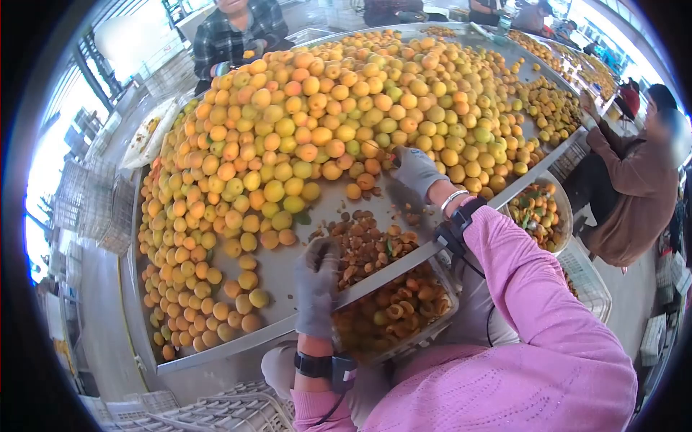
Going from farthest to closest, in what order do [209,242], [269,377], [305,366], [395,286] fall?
[395,286] → [209,242] → [269,377] → [305,366]

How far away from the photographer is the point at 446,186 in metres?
0.371

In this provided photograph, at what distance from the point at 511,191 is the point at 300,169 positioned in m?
0.489

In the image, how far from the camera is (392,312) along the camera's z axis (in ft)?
1.762

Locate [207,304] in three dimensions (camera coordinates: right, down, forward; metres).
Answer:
(-0.362, 0.199, 0.387)

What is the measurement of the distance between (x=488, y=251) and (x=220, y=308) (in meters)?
0.523

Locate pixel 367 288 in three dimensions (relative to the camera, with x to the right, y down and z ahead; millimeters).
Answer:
(6, 126, 385)

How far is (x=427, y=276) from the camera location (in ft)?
1.910

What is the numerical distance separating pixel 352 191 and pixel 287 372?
0.388m

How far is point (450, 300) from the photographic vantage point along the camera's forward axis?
56.4cm

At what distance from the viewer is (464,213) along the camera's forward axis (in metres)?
0.335

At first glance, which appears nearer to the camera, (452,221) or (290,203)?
(452,221)

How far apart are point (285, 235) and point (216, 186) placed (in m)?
0.211

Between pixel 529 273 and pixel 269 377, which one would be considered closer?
pixel 529 273

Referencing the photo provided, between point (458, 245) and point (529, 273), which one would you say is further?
point (458, 245)

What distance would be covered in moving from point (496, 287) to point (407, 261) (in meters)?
0.176

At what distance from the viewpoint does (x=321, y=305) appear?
0.281 meters

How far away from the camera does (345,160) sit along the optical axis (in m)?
0.484

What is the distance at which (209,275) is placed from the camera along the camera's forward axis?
0.415 m

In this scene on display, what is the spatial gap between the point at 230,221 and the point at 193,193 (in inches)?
5.75

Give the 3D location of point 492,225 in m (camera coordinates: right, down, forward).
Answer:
(0.195, 0.011, 0.295)

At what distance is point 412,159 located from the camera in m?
0.410

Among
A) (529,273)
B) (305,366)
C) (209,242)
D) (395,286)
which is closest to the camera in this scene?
(529,273)
